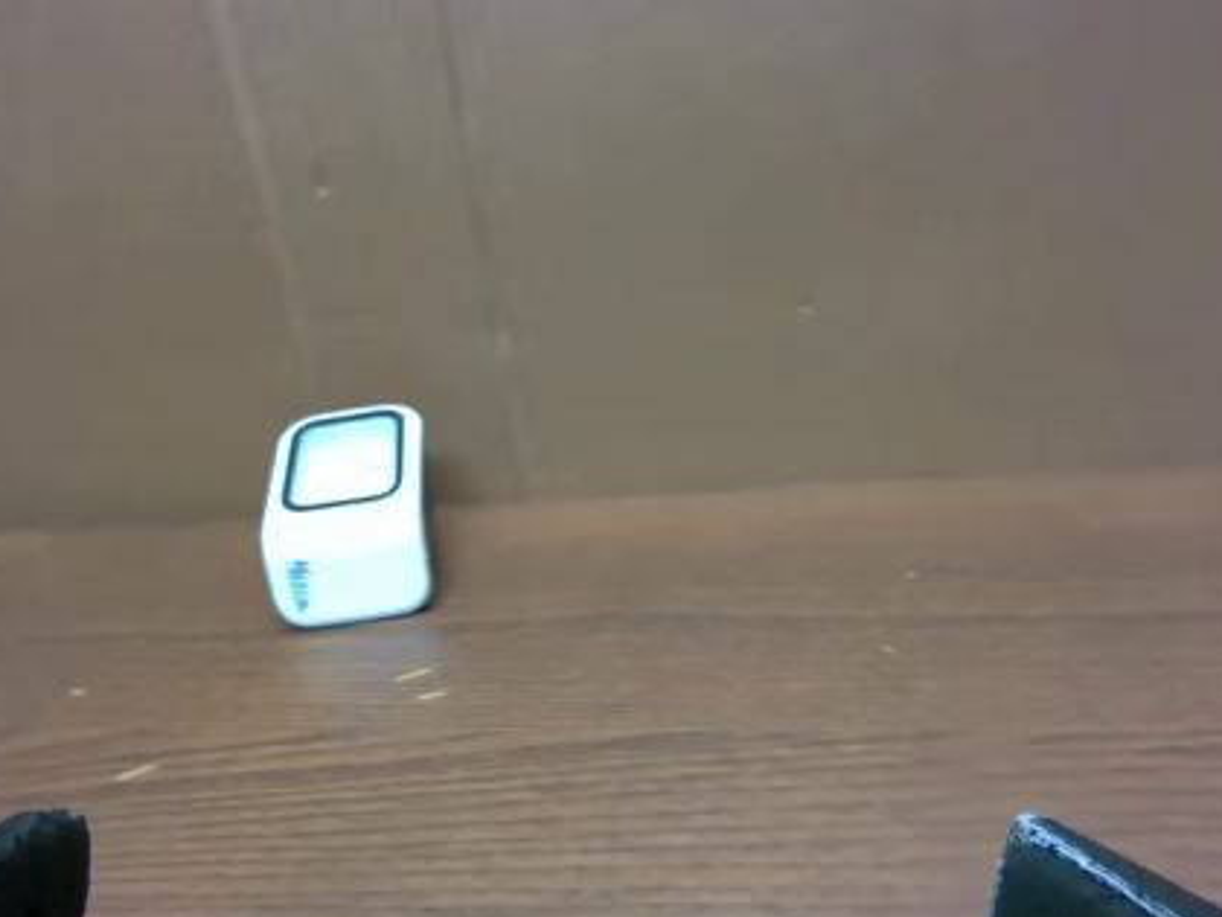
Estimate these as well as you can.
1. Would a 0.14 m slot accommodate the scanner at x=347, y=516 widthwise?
Yes
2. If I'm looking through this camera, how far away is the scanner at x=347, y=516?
524 mm
